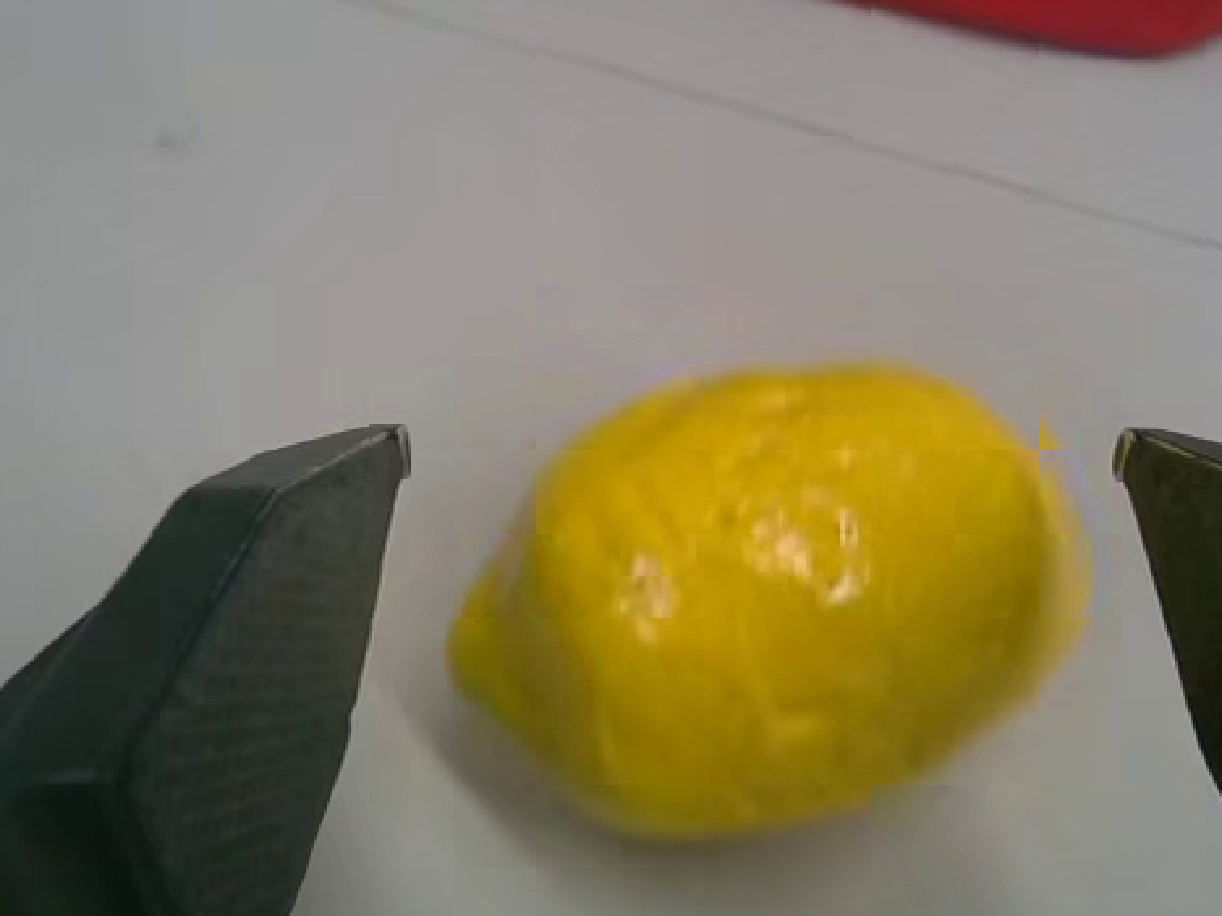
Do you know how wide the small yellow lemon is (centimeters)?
around 6.4 cm
